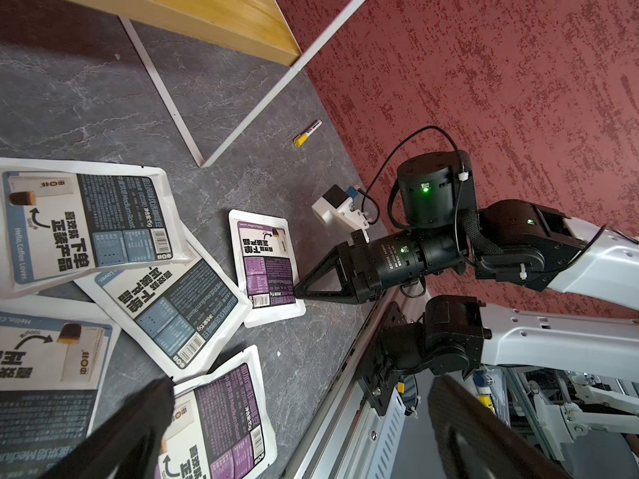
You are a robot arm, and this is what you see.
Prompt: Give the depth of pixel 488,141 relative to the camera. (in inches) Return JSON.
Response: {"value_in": 22.8}

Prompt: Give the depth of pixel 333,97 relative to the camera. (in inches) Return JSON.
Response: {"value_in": 27.3}

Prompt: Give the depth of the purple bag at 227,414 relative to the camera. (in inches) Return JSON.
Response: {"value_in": 8.8}

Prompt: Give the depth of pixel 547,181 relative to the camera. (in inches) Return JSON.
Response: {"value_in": 21.9}

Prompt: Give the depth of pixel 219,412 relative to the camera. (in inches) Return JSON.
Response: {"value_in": 8.7}

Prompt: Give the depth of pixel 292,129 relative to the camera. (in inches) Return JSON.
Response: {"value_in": 19.5}

